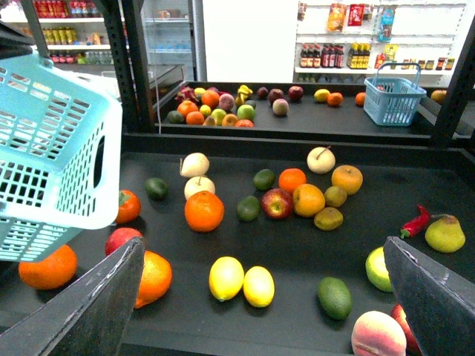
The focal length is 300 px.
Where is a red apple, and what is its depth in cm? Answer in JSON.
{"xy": [276, 202], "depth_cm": 74.0}
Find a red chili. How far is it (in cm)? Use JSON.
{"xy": [415, 221], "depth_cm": 70.5}
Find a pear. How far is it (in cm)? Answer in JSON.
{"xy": [445, 232], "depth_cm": 62.4}
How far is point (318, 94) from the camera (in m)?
1.633
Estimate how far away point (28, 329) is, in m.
0.062
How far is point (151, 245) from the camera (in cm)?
69.1
